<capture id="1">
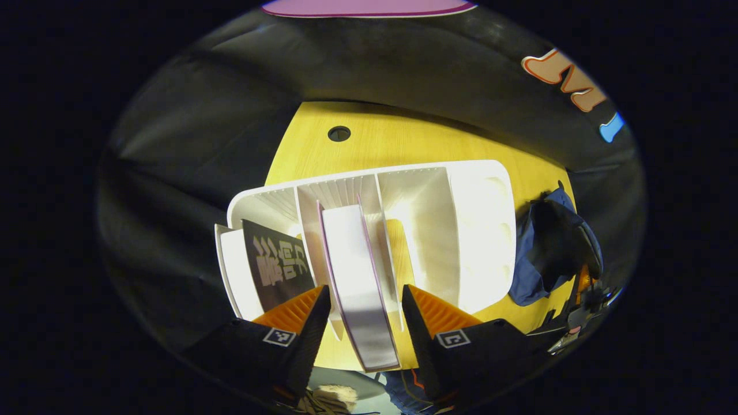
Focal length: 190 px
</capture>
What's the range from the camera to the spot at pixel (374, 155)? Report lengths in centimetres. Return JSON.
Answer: {"value_cm": 36.9}
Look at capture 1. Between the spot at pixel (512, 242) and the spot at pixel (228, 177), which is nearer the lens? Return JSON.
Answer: {"value": "spot at pixel (512, 242)"}
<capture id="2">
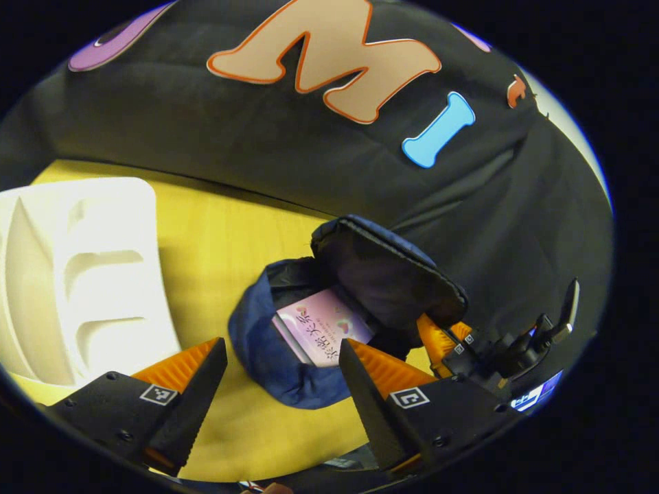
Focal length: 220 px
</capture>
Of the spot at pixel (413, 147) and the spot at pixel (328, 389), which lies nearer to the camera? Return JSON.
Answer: {"value": "spot at pixel (328, 389)"}
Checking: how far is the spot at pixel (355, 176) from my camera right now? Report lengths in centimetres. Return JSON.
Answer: {"value_cm": 53.2}
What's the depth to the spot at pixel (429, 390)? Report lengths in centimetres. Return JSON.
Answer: {"value_cm": 6.9}
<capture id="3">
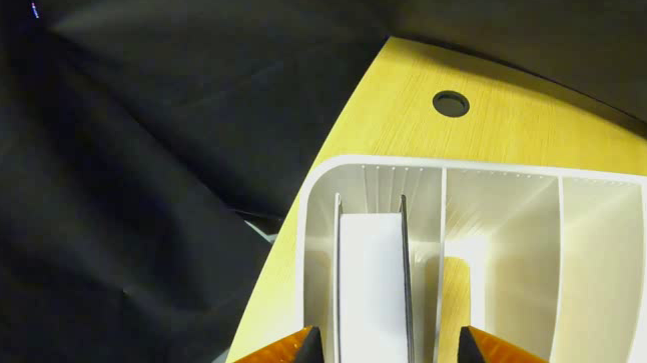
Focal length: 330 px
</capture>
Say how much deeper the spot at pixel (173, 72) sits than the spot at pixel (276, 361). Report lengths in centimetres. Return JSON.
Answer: {"value_cm": 28.4}
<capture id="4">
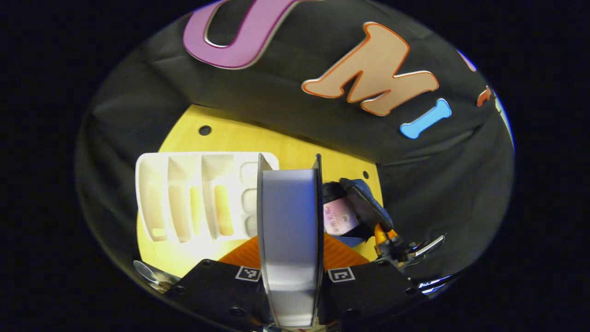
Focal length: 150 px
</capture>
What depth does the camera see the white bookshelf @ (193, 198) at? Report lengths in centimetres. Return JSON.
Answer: {"value_cm": 41.1}
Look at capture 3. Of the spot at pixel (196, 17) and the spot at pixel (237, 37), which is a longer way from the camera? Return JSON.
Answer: {"value": "spot at pixel (237, 37)"}
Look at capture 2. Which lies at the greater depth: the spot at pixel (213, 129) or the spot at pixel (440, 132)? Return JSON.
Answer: {"value": "spot at pixel (440, 132)"}
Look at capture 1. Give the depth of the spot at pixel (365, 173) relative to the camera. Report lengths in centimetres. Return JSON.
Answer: {"value_cm": 17.8}
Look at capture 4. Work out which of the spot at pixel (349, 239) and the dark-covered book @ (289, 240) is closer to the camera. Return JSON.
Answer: {"value": "dark-covered book @ (289, 240)"}
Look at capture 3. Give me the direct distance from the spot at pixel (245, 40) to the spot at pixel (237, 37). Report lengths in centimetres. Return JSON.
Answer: {"value_cm": 1.4}
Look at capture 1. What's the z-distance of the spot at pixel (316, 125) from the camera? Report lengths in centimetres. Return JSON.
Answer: {"value_cm": 37.9}
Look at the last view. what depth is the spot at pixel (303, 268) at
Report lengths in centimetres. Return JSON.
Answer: {"value_cm": 7.4}
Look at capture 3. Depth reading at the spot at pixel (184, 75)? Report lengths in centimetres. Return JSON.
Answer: {"value_cm": 40.3}
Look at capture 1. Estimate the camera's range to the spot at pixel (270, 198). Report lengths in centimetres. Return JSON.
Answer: {"value_cm": 18.2}
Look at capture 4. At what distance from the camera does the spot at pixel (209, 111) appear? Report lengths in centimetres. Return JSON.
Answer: {"value_cm": 56.5}
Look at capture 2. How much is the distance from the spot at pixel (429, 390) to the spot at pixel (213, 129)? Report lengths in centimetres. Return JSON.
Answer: {"value_cm": 46.0}
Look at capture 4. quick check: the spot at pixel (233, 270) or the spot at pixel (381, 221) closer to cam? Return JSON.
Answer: {"value": "spot at pixel (233, 270)"}
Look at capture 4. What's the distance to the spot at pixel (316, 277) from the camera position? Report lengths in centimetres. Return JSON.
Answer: {"value_cm": 7.1}
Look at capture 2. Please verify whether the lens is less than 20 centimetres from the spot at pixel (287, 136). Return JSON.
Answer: {"value": false}
